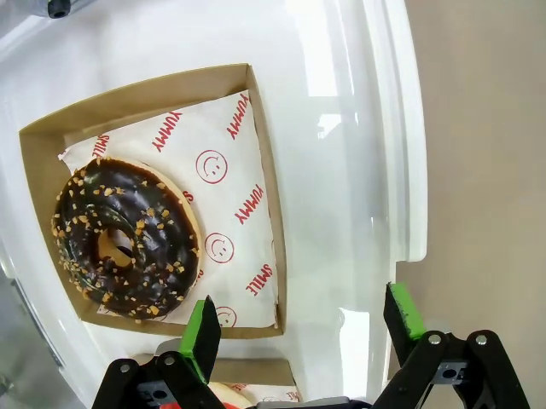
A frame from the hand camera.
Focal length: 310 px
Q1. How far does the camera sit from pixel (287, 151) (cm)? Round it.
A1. 15 centimetres

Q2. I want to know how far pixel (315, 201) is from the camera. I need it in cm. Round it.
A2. 16 centimetres

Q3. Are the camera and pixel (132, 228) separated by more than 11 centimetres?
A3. yes

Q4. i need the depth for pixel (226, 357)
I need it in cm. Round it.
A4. 20 centimetres

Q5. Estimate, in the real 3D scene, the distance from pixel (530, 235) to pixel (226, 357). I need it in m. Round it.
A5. 0.23 metres

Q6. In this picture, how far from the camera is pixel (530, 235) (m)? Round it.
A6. 0.16 metres

